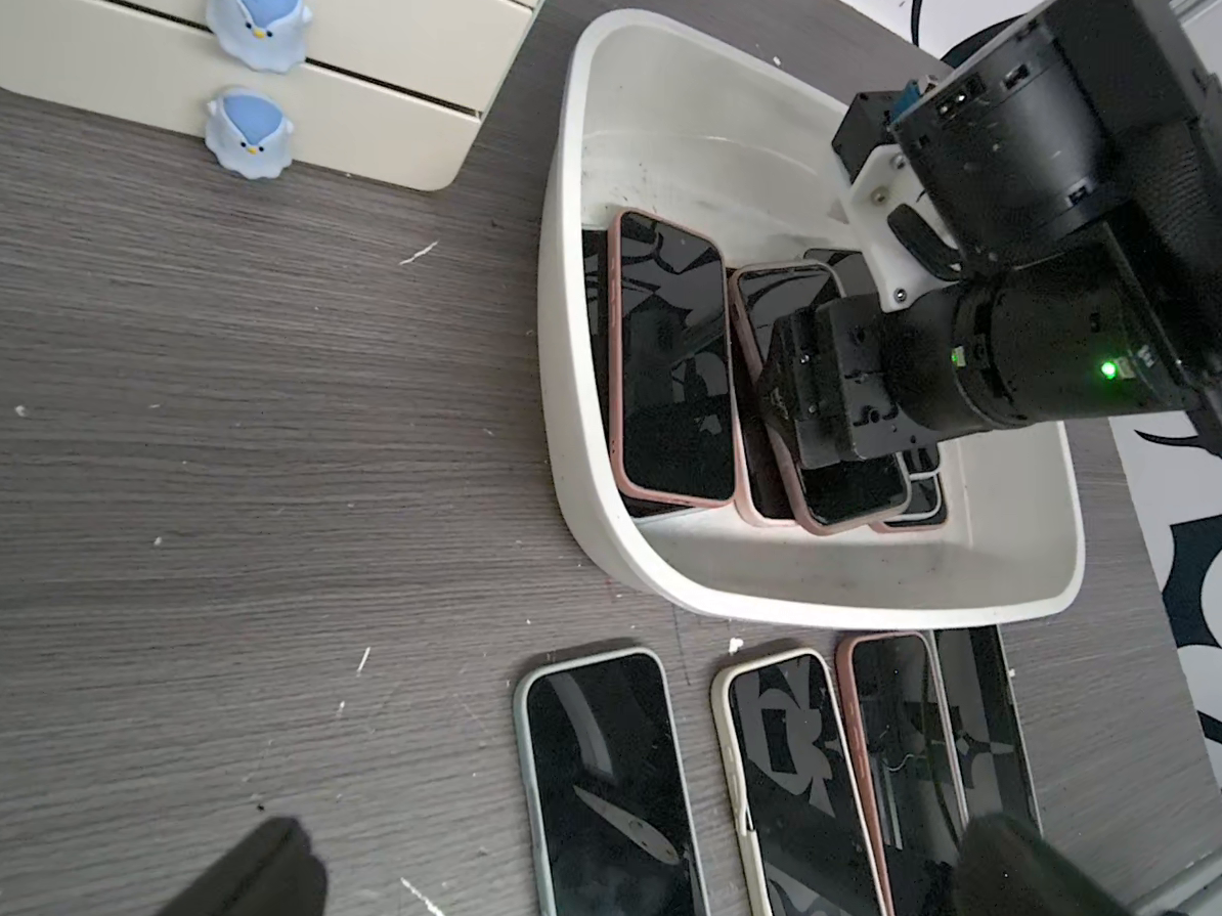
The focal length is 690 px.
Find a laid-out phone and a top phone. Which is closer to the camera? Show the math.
Laid-out phone: pixel (624, 912), depth ≈ 28.4 cm
Top phone: pixel (672, 422), depth ≈ 34.8 cm
Depths: 28.4 < 34.8
Answer: laid-out phone
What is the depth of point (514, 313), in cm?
34.1
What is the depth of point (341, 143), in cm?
29.1
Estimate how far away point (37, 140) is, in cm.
25.2
